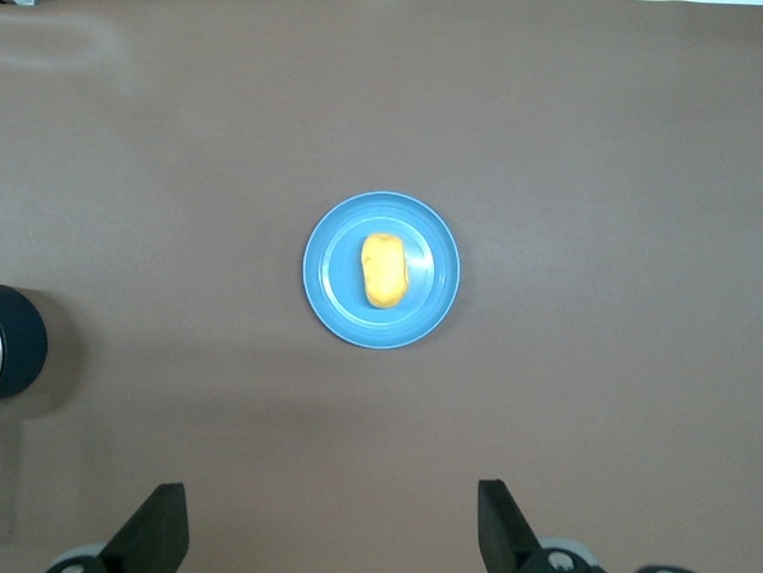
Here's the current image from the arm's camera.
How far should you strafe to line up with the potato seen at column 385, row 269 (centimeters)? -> The left/right gap between the gripper fingers and the potato seen at column 385, row 269 measures 4.0 cm right.
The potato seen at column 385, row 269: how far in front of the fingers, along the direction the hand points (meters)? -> Measured along the approach axis, the fingertips are short of the potato seen at column 385, row 269 by 0.439 m.
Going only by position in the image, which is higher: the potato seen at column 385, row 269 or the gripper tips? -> In the image, the potato seen at column 385, row 269 appears higher than the gripper tips.
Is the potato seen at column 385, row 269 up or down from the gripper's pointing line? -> For pointing at the potato seen at column 385, row 269, the required vertical shift in the gripper frame is up.
